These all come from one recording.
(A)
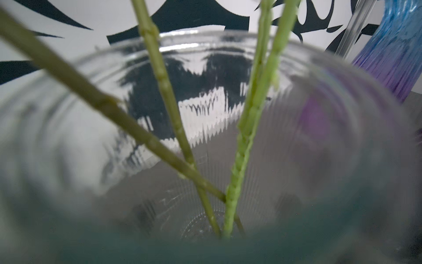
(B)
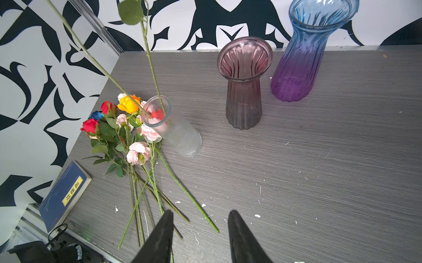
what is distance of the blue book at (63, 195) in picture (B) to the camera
It's roughly 513 millimetres from the lens.

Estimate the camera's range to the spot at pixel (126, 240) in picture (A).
81 millimetres, roughly.

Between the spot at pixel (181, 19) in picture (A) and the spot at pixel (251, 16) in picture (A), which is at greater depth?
The spot at pixel (251, 16) in picture (A).

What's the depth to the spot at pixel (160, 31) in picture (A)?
It's about 201 millimetres away.

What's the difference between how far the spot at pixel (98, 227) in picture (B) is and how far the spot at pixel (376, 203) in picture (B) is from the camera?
Something like 145 millimetres.

